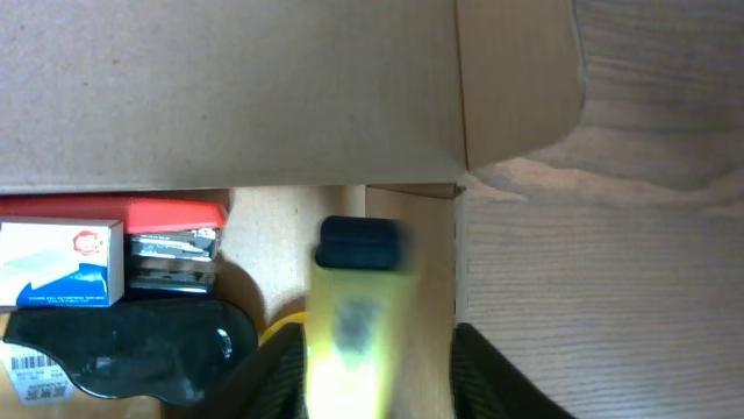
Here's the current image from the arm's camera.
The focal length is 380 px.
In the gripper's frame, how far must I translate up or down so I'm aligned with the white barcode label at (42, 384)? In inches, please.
2.2 in down
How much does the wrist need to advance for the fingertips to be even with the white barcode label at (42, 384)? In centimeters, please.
3.2 cm
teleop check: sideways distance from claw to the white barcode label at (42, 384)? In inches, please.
5.2 in to the left
